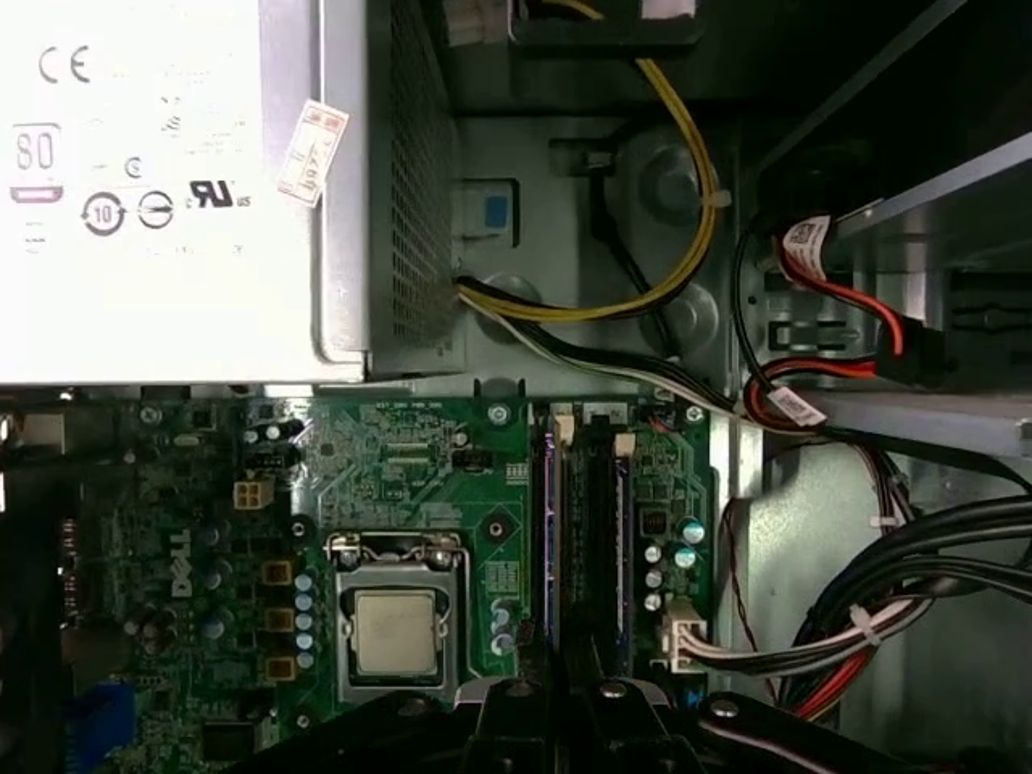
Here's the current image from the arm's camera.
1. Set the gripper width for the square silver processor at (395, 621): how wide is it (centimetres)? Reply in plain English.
A grasp on the square silver processor at (395, 621) requires a jaw opening of about 3.1cm.
